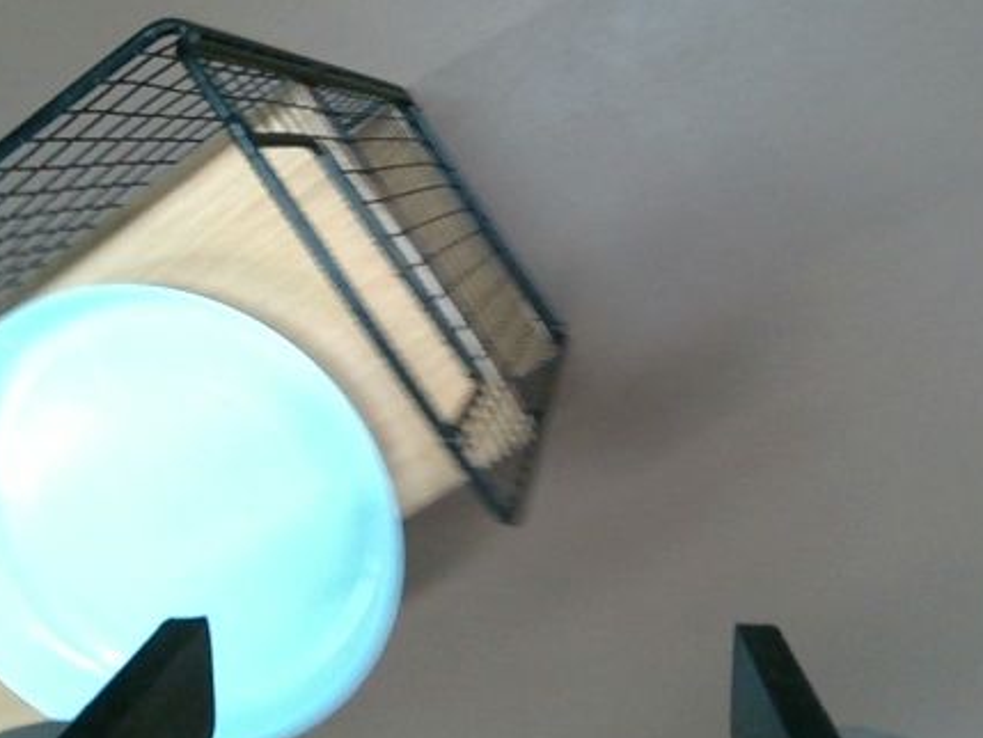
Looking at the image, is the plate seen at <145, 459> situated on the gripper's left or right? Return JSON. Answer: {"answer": "left"}
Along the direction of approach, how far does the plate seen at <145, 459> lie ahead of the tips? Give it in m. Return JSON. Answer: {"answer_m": 0.170}
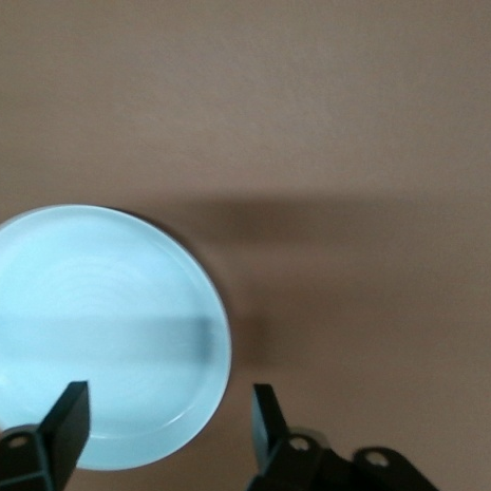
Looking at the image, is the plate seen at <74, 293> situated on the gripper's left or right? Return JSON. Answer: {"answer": "left"}
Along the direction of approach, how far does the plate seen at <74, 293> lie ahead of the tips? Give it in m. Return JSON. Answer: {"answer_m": 0.115}
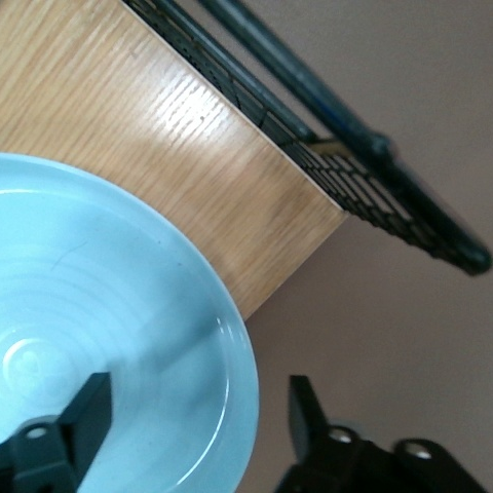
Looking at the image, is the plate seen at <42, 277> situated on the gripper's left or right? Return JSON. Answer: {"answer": "left"}
